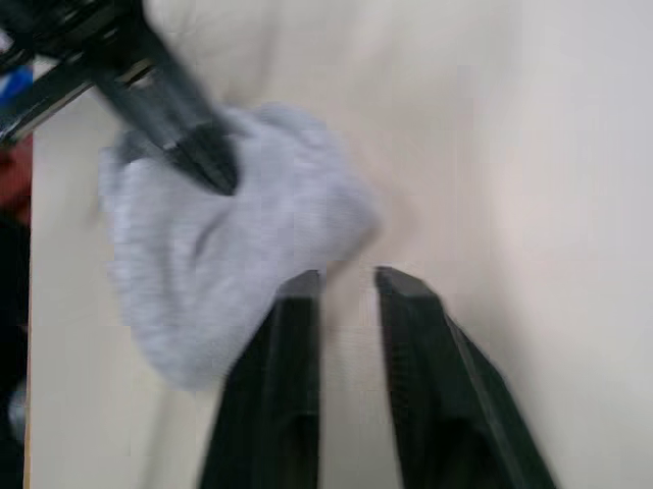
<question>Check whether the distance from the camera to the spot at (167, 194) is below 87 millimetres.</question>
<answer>no</answer>
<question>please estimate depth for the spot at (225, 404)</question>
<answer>About 6.3 centimetres.</answer>
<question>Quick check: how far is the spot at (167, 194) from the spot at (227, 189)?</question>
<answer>2.1 centimetres</answer>
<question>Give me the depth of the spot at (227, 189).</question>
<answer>Around 13.4 centimetres.</answer>
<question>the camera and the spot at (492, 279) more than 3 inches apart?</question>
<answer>yes</answer>
